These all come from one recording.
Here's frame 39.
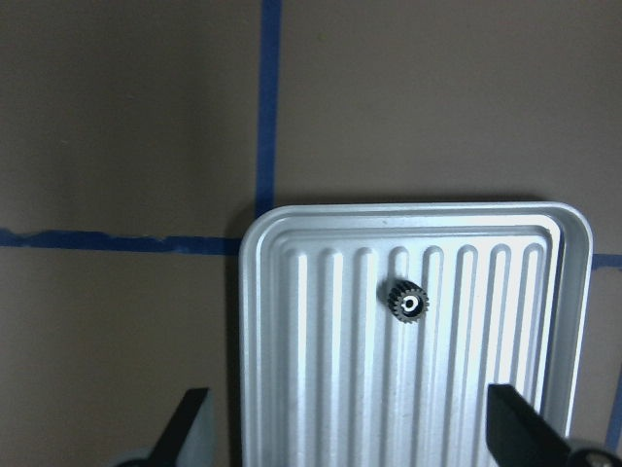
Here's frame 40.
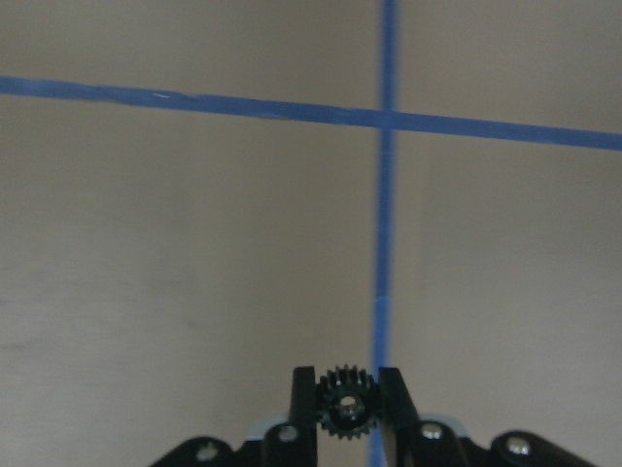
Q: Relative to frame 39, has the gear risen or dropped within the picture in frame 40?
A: dropped
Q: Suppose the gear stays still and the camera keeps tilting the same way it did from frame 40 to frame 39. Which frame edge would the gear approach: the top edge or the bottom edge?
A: the top edge
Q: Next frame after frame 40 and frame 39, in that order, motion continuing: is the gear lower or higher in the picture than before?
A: higher
